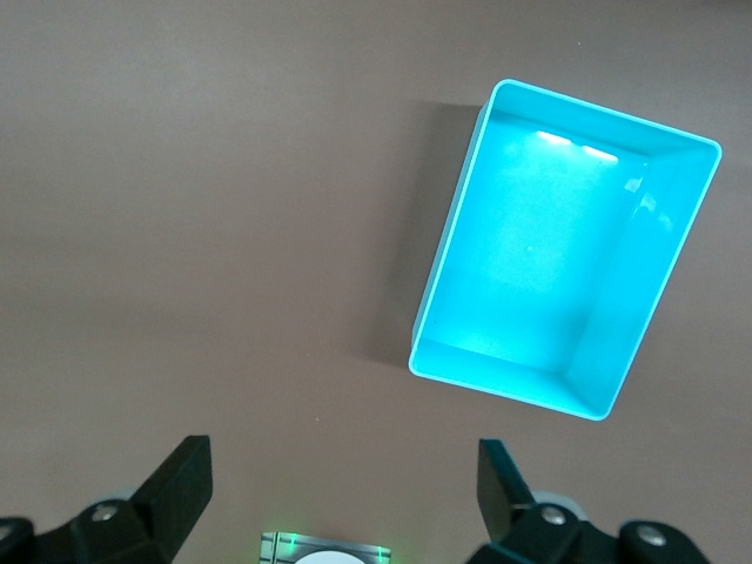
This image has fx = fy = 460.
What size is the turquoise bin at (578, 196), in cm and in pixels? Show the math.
Actual size ≈ 31.9 cm
Edges: (518, 399), (607, 110)
Apparent size = √((607 − 518)² + (399 − 110)²) = 302 px
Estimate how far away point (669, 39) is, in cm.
51.8
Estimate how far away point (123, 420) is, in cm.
63.2
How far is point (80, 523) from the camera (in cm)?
10.2
